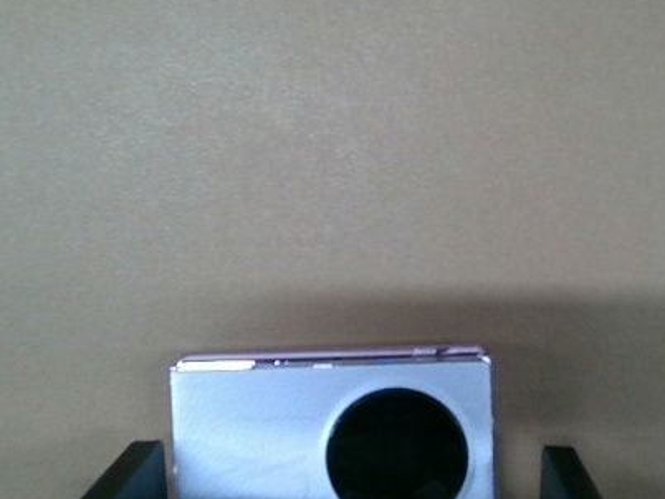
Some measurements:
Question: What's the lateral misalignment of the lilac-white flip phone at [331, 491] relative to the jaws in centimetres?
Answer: Left 0.4 cm

